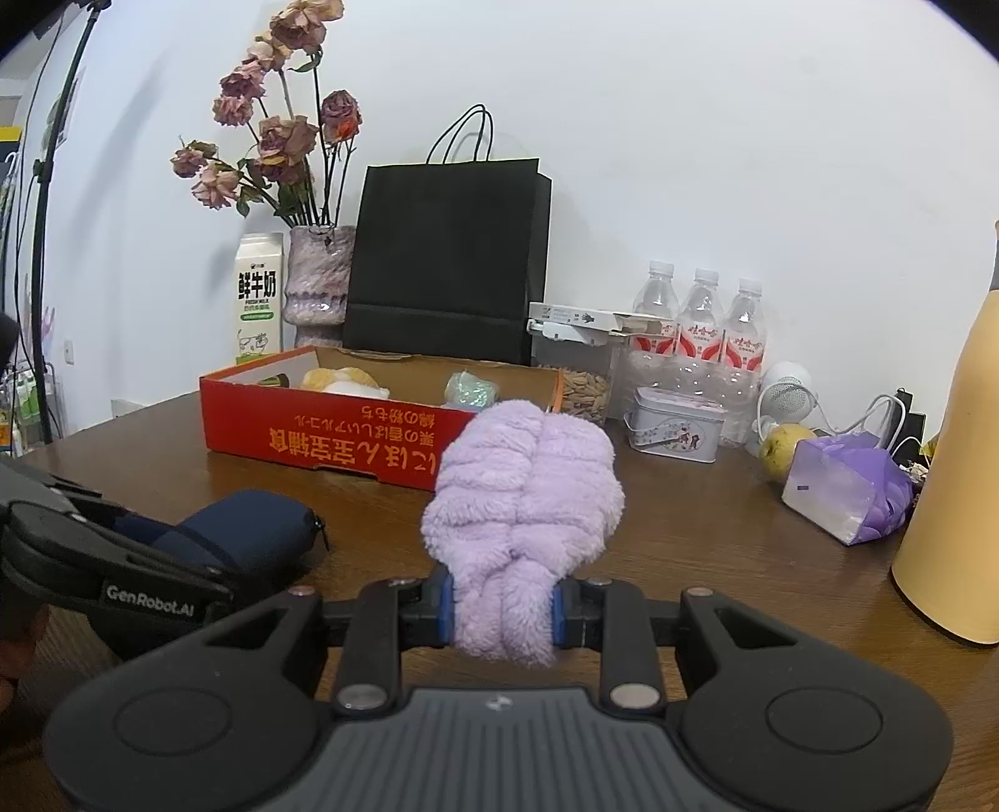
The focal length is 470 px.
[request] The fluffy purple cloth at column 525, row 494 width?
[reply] 50 mm
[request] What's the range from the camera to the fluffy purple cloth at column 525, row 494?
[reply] 133 mm
